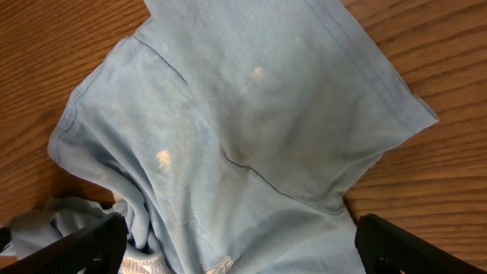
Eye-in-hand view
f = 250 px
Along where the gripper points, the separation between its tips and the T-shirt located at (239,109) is 0.10 metres.
